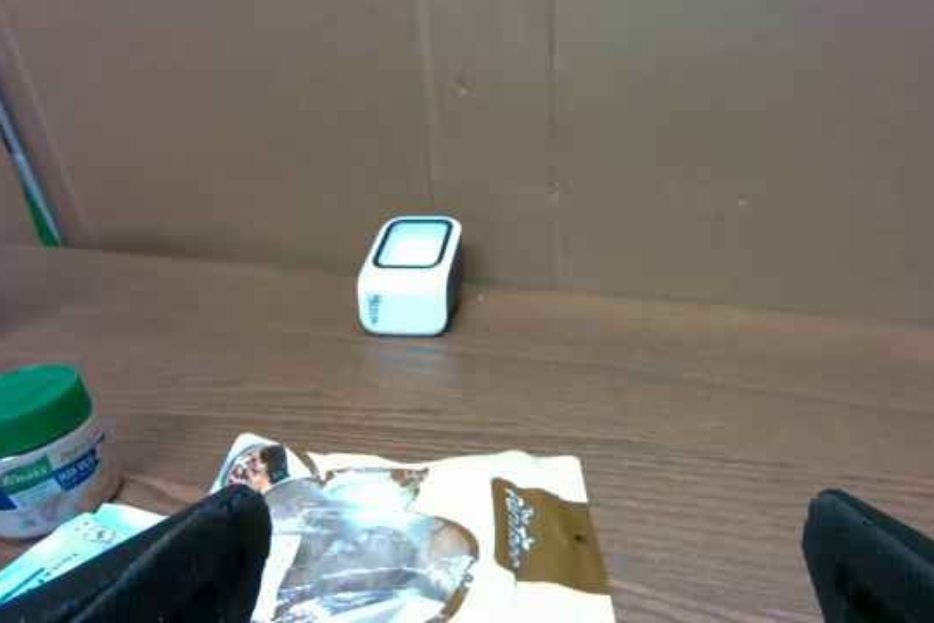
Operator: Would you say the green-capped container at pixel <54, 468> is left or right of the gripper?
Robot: Should be left.
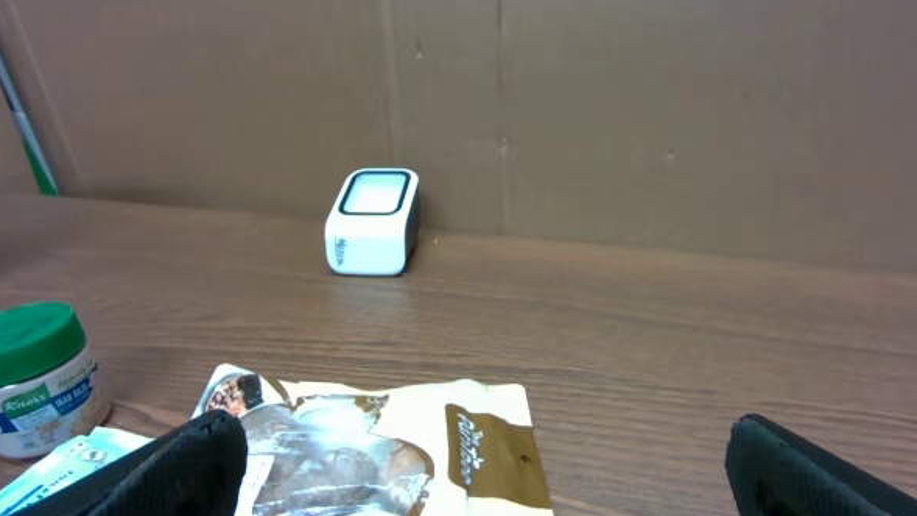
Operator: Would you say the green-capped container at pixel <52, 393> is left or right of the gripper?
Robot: Should be left.
